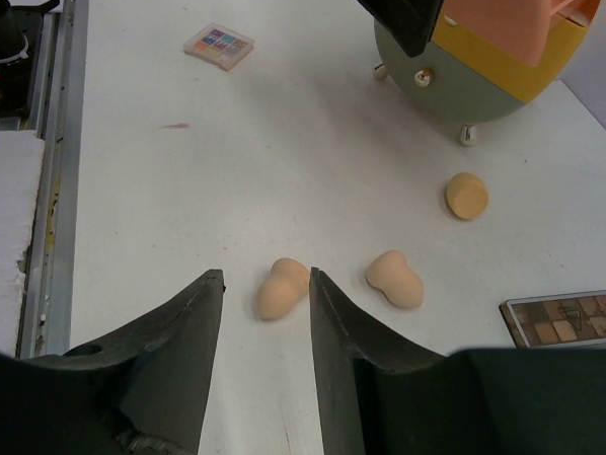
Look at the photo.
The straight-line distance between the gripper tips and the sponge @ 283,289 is 181 millimeters.
